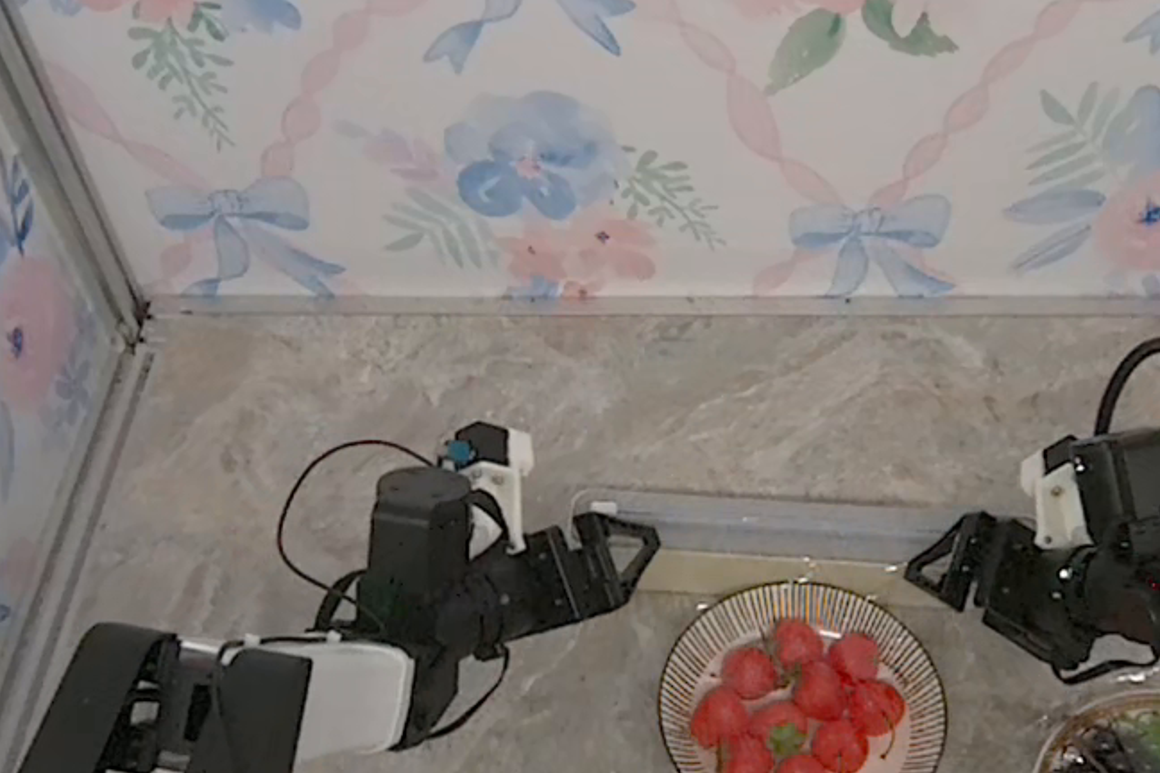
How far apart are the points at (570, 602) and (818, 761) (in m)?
0.210
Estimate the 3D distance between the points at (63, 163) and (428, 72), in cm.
32.0
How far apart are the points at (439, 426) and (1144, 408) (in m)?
0.615
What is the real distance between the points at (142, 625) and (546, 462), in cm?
34.0
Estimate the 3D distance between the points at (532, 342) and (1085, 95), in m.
0.522
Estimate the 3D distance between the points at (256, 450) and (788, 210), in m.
0.507
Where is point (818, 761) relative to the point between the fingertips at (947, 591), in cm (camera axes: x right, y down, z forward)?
-10.2, 10.9, -6.9
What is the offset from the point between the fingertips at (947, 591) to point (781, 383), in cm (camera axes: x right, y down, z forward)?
-10.9, -16.2, 19.4
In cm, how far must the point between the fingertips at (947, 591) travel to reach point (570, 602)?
29.5
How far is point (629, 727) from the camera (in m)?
0.971
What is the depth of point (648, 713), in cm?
93.4
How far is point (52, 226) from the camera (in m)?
1.151
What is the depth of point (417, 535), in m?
0.773
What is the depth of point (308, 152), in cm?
114.3
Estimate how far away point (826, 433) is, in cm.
114.8
